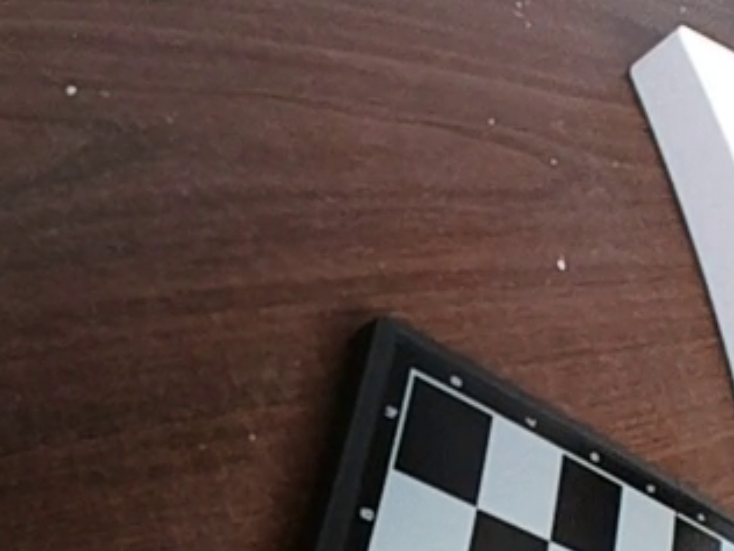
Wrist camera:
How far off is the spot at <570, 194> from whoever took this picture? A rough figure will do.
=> around 34 centimetres
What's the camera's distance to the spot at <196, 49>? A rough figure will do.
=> around 27 centimetres
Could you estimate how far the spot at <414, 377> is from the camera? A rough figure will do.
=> around 23 centimetres
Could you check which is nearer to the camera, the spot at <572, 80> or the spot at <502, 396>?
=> the spot at <502, 396>
